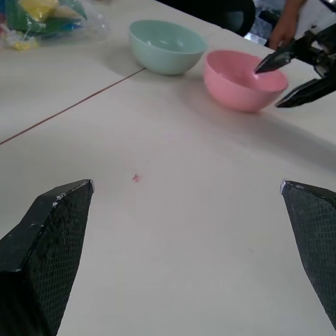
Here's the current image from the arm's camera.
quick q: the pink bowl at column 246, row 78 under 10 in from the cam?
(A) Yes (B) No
B
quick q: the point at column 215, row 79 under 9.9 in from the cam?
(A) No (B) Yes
A
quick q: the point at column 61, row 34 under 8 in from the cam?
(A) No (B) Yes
A
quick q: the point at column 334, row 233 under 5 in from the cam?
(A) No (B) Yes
B
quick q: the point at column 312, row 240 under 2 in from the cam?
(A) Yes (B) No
B
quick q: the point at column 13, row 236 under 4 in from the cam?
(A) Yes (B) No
A
